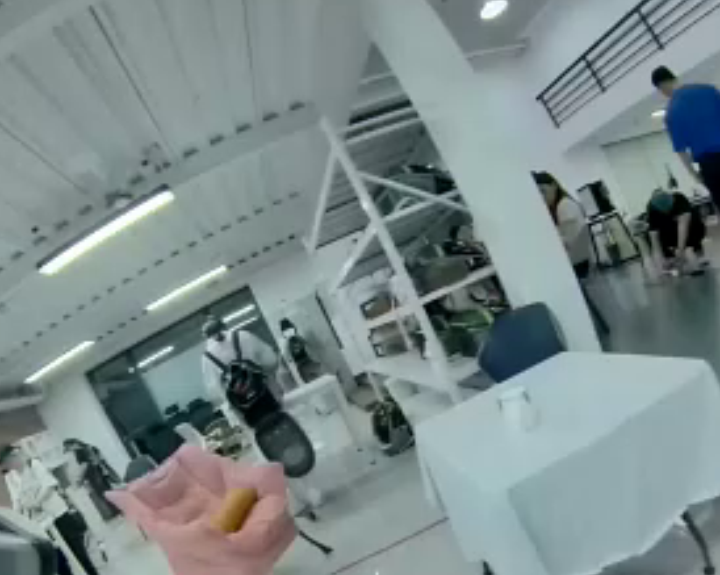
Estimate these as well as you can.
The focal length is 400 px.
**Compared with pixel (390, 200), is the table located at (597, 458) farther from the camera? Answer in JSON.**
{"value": false}

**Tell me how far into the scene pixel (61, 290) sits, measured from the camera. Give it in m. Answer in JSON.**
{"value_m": 3.933}

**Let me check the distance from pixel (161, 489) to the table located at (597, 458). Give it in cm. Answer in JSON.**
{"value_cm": 200.6}

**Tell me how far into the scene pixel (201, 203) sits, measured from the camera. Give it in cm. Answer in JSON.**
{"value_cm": 418.5}

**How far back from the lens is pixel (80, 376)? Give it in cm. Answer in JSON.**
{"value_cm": 483.6}

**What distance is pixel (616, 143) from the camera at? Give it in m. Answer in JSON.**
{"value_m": 7.701}

